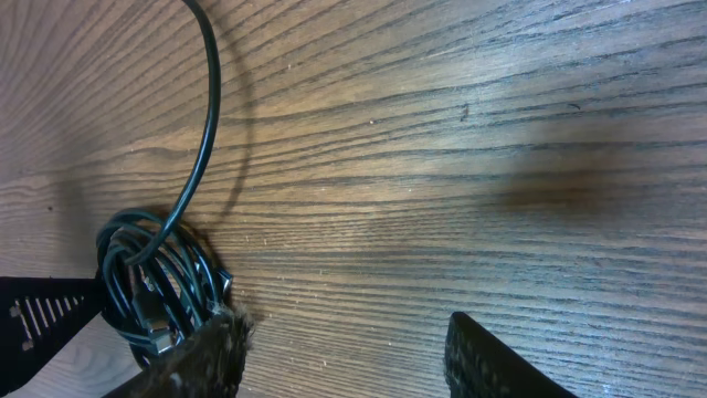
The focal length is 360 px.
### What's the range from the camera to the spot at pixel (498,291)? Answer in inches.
approximately 5.3in

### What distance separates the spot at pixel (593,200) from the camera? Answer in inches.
approximately 4.5in

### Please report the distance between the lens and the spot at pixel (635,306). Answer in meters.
approximately 0.115m

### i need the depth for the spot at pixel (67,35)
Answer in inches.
approximately 9.3in

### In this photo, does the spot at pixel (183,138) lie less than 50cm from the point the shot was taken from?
yes

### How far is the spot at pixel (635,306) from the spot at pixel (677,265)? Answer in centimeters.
approximately 1.8cm

